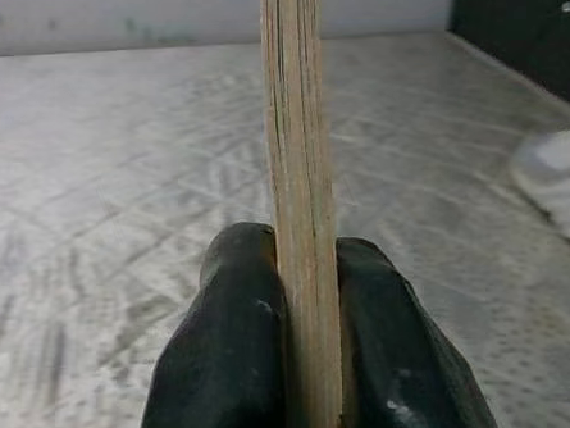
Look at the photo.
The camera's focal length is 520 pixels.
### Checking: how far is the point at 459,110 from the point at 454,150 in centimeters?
16.6

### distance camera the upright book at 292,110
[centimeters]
8.4

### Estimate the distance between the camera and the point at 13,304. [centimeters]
55.5

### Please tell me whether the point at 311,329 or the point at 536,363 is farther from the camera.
point at 536,363

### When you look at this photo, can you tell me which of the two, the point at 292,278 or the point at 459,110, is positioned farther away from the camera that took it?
point at 459,110

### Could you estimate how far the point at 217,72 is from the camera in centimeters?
114.8

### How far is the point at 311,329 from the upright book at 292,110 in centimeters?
3.5

